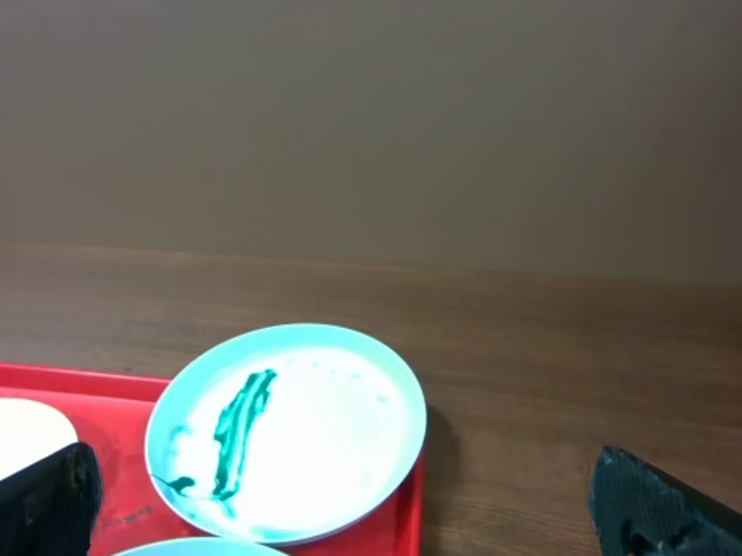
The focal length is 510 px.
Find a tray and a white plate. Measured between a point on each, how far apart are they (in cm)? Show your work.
Tray: pixel (106, 400), depth ~ 40.4 cm
White plate: pixel (295, 402), depth ~ 37.3 cm
Offset in the image plane ~ 15.4 cm
Depth offset = 40.4 - 37.3 = 3.1 cm
Distance = sqrt(offset in the image plane**2 + depth offset**2) = sqrt(15.4**2 + 3.1**2) = 15.7 cm
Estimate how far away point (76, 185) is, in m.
0.678
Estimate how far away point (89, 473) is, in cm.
9.2
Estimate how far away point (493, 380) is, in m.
0.422
